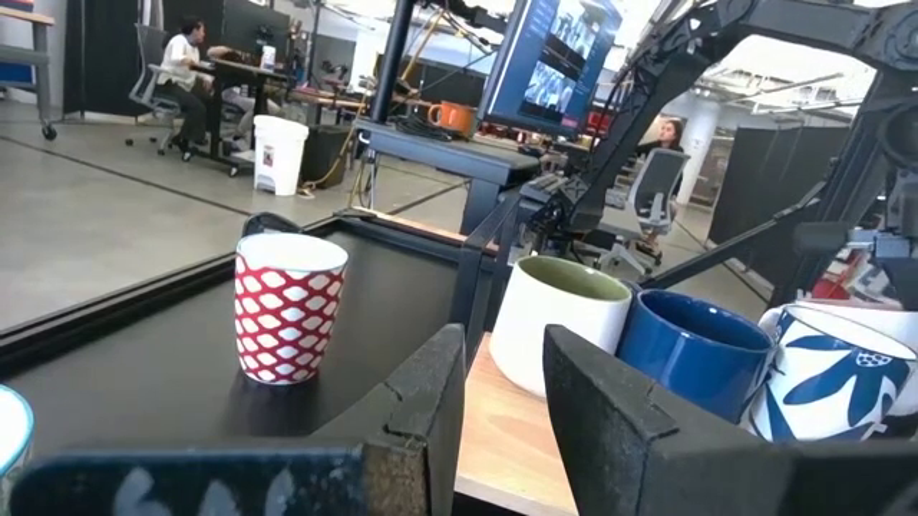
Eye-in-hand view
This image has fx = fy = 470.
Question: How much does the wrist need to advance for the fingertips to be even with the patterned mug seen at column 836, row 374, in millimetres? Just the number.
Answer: 179

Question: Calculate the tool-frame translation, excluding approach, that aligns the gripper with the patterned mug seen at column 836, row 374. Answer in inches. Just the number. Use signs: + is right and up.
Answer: +9.9, -5.0

